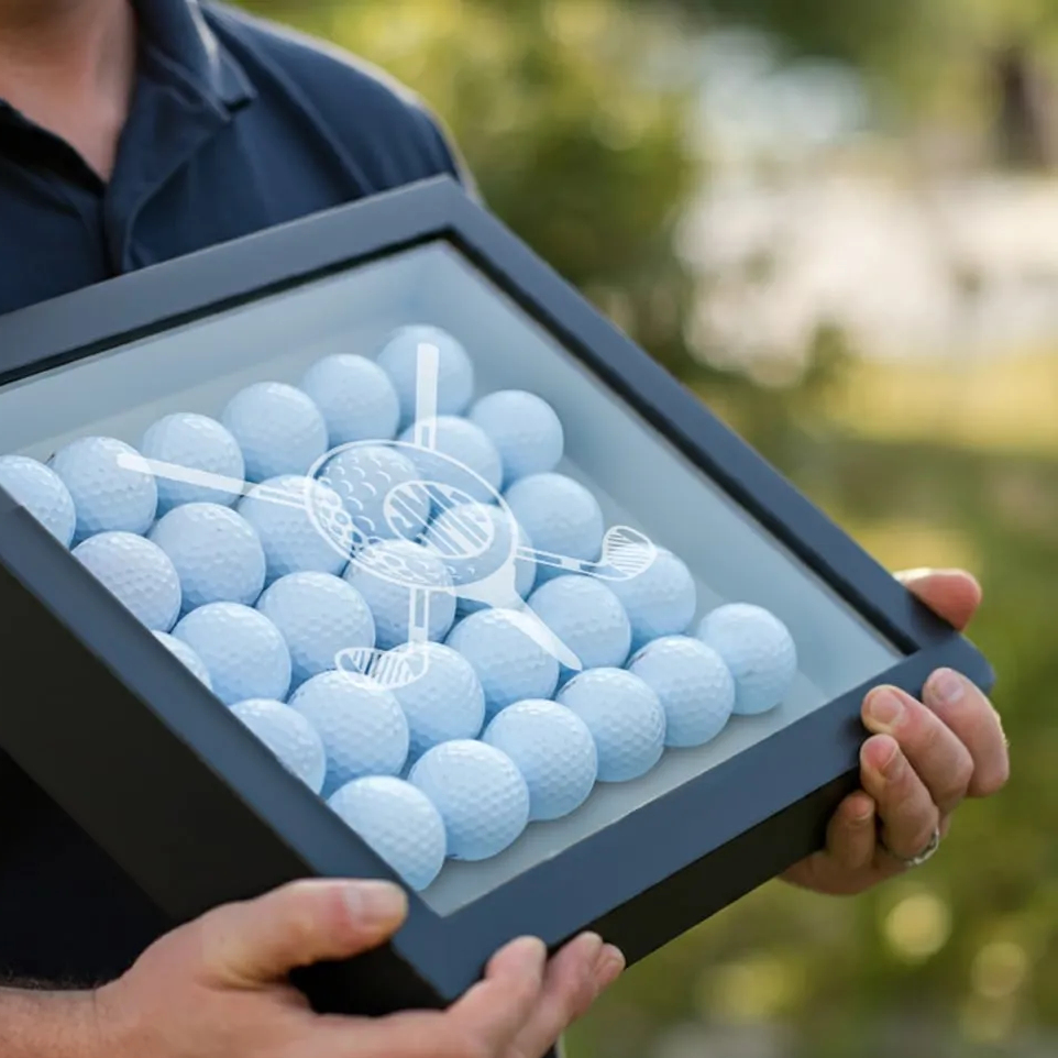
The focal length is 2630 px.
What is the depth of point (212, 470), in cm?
99.9
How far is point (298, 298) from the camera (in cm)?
105.9
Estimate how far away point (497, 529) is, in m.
1.04
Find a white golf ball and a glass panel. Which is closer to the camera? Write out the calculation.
White golf ball: pixel (396, 825), depth ≈ 90.5 cm
Glass panel: pixel (455, 547), depth ≈ 102.3 cm
Comparison: 90.5 < 102.3
Closer: white golf ball
